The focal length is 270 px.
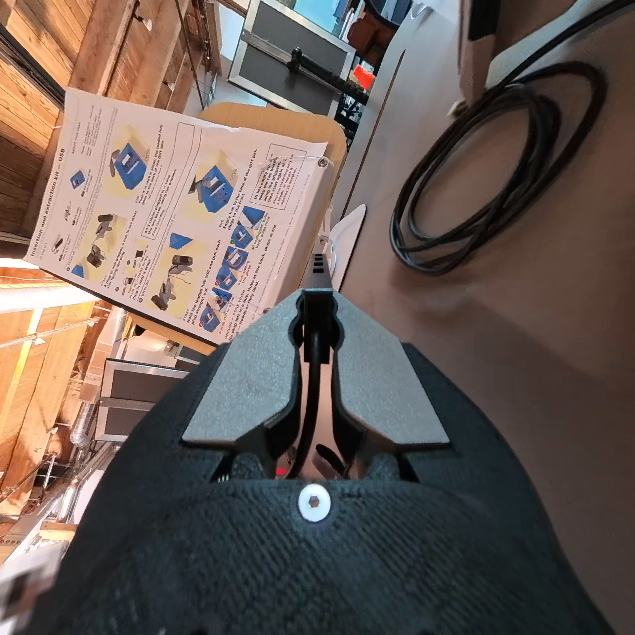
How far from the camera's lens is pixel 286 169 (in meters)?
0.343

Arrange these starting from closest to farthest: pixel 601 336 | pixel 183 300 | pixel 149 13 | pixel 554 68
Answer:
pixel 601 336 → pixel 554 68 → pixel 183 300 → pixel 149 13

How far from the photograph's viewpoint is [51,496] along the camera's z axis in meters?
4.762

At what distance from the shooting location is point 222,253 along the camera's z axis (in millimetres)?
349

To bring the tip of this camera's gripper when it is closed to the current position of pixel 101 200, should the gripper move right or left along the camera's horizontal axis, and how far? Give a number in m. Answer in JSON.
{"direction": "left", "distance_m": 0.331}

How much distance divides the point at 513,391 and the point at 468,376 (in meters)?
0.025

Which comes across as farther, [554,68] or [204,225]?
[204,225]

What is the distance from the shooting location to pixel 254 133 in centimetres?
35.4

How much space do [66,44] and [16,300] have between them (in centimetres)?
288.2

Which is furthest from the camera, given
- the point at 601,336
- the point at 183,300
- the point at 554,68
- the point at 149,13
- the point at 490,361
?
the point at 149,13

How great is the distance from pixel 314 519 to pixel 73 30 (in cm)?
507.0

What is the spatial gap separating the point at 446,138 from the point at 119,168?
450 mm

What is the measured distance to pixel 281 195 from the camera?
34.0cm

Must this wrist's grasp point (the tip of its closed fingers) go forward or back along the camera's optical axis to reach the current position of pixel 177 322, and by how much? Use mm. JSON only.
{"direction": "forward", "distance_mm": 199}

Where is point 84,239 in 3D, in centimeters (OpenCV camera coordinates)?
(-35.8, -12.0, 40.9)

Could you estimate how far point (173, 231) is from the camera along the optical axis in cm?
37.0

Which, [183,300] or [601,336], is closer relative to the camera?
[601,336]

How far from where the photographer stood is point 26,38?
248.1 cm

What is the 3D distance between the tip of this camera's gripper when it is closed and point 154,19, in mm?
6587

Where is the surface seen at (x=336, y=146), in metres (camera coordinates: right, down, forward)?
(0.024, -0.216, 0.336)

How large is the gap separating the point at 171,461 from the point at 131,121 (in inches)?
20.61

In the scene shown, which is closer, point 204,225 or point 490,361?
point 490,361

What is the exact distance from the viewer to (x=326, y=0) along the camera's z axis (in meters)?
4.953

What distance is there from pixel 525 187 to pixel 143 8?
620.4cm

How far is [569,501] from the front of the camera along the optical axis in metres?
0.094

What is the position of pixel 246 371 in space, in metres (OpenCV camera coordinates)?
(-0.022, 0.017, 0.083)

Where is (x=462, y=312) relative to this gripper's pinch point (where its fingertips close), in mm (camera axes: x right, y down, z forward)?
(91, 12, 15)
